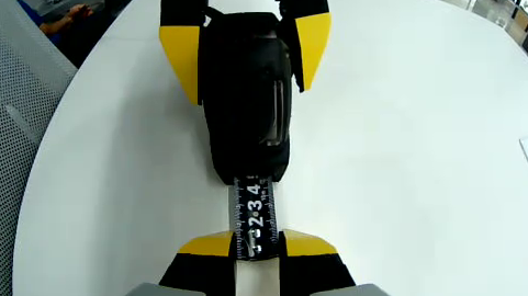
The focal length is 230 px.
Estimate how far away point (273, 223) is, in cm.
12.2
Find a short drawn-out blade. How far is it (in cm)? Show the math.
Pixel: (253, 212)
Opposite edges: (233, 219), (275, 218)
Size in pixels = sqrt((275 - 233)**2 + (219 - 218)**2) = 42 px
True size ~ 2.4 cm
Depth = focal length * true size / size in pixels = 230 * 2.4 / 42 = 13.1 cm
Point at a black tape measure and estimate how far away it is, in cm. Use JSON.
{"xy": [244, 90], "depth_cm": 11.2}
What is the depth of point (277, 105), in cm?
11.1
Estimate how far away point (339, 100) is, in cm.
19.1
